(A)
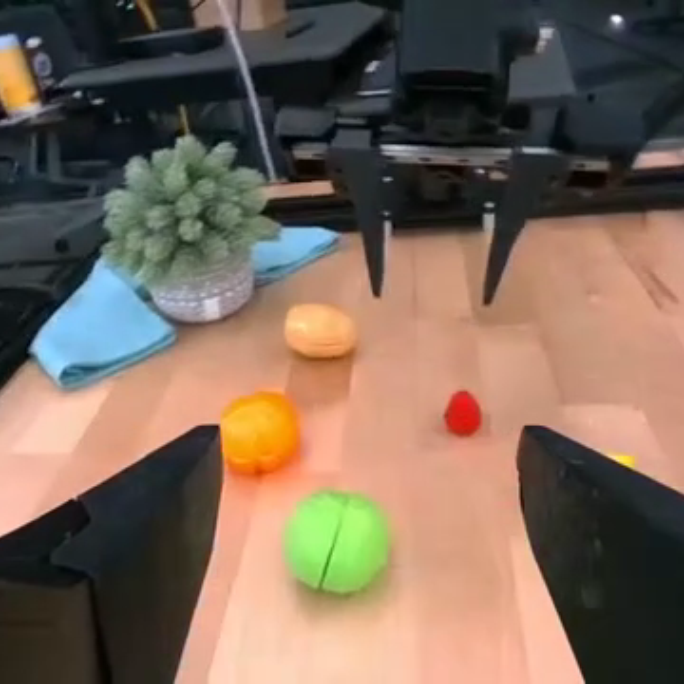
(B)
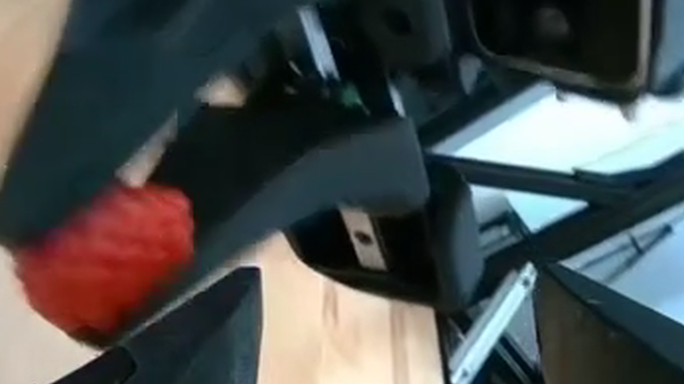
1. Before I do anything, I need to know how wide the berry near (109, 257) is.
It measures about 0.019 m.
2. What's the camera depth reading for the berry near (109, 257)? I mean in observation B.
The berry near (109, 257) sits about 0.101 m away.
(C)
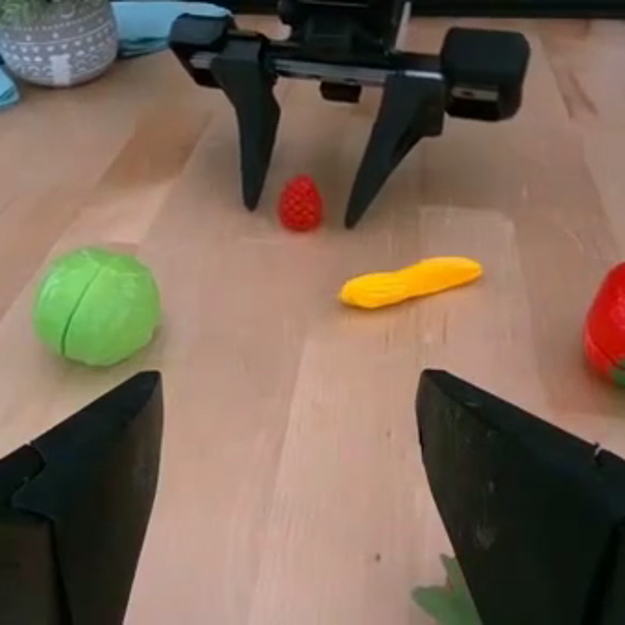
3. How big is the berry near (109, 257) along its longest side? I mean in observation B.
About 0.029 m.
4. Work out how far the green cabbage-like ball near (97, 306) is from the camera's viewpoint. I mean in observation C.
The depth is 0.230 m.
